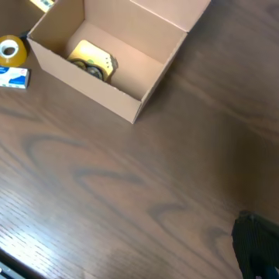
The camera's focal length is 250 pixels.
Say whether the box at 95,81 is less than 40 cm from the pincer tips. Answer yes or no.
Yes.

